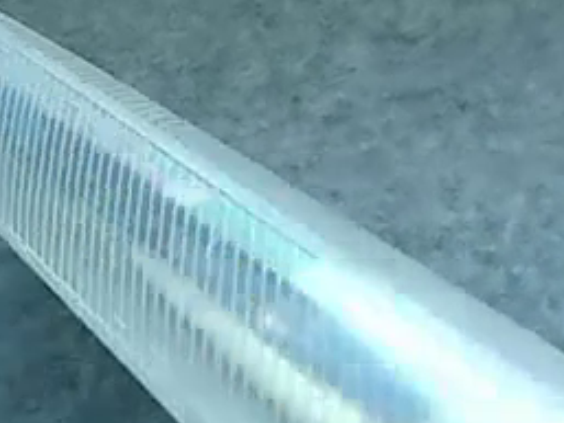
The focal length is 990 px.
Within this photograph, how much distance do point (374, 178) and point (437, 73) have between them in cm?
4.2

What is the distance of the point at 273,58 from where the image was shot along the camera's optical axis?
0.322 meters

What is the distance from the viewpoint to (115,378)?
0.281 meters

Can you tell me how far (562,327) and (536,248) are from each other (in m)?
0.025

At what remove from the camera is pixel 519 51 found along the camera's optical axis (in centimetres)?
32.6

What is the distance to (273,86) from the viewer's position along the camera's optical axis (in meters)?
0.319

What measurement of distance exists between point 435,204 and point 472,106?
3.6 centimetres

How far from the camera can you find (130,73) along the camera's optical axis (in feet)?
1.047

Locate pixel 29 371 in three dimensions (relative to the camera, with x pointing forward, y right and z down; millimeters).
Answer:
(281, -73, 46)

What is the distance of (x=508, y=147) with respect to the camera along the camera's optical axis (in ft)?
1.026

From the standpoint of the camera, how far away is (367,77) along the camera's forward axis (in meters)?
0.321

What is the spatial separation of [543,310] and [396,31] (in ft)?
0.332

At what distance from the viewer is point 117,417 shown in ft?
0.909

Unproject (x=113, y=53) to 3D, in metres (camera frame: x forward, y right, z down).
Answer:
(0.321, -0.054, -0.050)

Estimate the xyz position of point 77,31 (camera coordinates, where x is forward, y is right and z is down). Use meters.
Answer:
(0.324, -0.065, -0.057)

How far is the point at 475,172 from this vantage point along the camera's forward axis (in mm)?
309
